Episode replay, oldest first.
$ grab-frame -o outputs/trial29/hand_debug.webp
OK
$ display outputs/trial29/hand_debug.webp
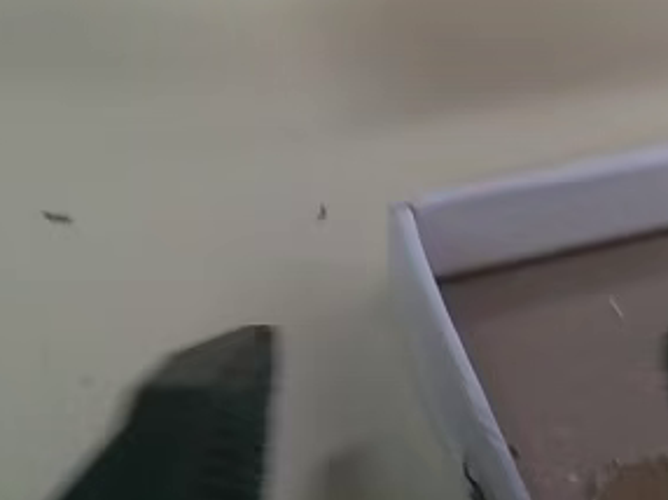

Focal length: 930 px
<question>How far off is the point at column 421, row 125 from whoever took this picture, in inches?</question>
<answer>About 5.7 inches.</answer>
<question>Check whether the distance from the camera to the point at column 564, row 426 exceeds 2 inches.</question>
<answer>Yes.</answer>
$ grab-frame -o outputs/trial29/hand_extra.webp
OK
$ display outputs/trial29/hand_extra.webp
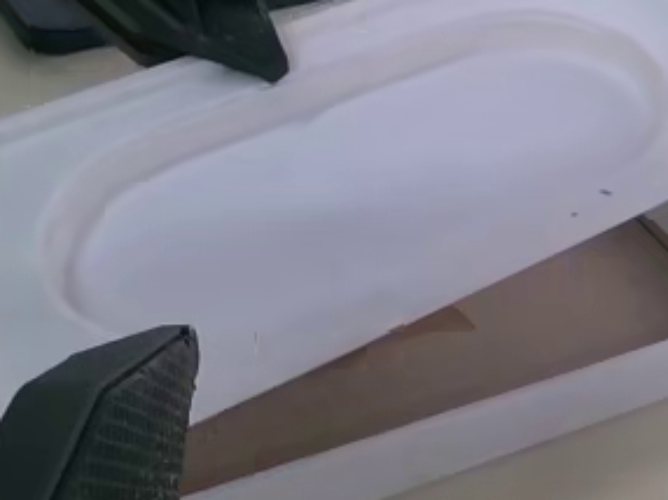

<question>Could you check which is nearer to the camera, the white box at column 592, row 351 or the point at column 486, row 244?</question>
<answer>The point at column 486, row 244.</answer>
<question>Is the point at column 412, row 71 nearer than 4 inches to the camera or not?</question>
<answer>No.</answer>
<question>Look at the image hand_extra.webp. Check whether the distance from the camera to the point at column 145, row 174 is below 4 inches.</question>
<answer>No.</answer>
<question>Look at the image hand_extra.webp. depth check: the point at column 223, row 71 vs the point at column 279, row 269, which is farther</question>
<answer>The point at column 223, row 71.</answer>
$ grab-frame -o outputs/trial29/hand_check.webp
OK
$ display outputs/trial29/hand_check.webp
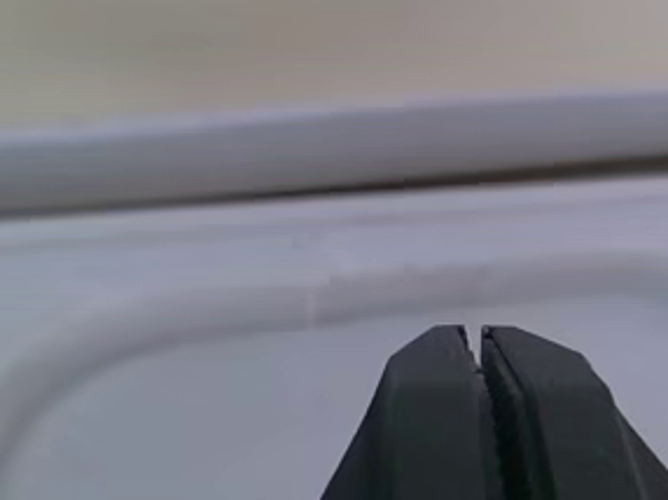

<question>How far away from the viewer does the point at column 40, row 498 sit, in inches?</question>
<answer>About 4.3 inches.</answer>
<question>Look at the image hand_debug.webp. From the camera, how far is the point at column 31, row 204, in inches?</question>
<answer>About 5.3 inches.</answer>
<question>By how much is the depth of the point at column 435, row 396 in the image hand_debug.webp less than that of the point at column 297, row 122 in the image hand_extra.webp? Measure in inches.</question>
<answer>3.3 inches.</answer>
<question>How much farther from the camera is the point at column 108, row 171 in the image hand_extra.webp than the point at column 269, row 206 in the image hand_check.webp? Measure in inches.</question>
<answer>2.1 inches.</answer>
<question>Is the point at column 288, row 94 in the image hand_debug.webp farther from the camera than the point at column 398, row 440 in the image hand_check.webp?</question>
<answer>Yes.</answer>
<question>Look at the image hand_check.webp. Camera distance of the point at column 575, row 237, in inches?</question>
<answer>About 5.6 inches.</answer>
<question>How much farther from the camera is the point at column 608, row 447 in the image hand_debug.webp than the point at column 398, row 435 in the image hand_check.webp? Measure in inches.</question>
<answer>1.8 inches.</answer>
